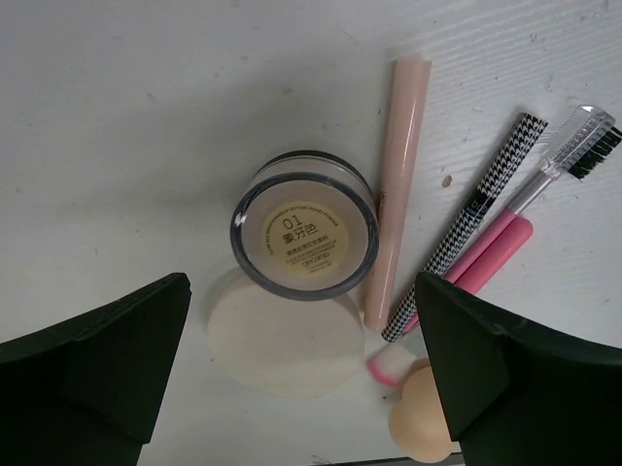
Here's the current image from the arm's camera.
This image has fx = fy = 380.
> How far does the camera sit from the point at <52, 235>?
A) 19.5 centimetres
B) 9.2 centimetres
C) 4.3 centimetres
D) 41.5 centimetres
A
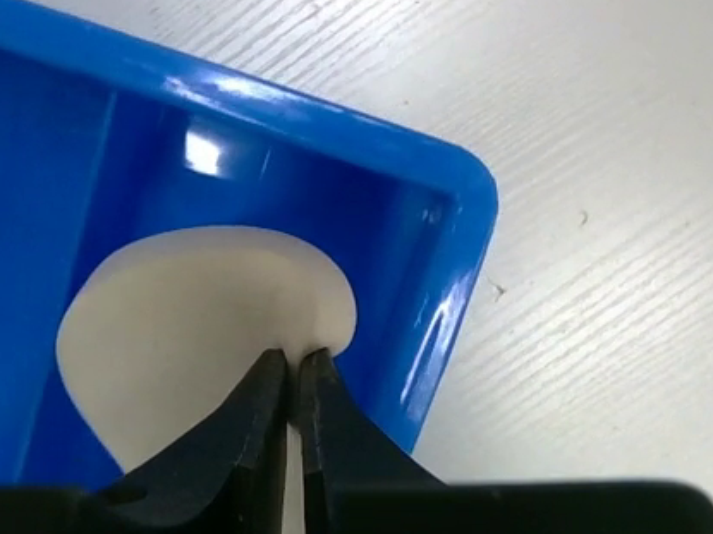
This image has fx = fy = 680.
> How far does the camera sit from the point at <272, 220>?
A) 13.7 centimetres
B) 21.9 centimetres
B
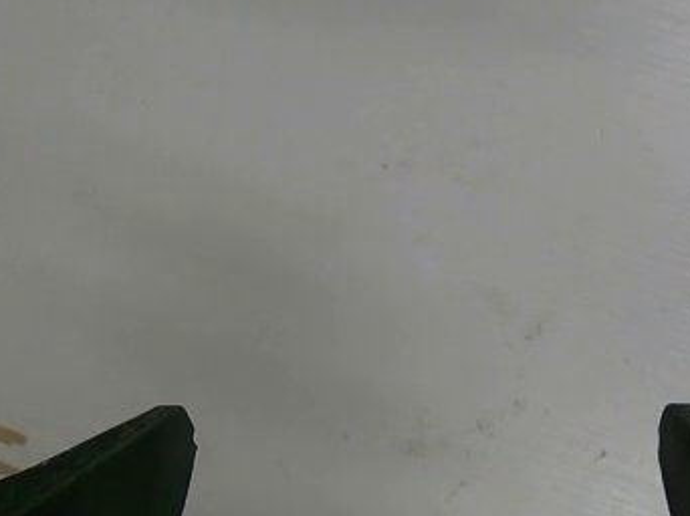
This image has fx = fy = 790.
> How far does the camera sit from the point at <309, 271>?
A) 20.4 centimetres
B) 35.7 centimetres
B
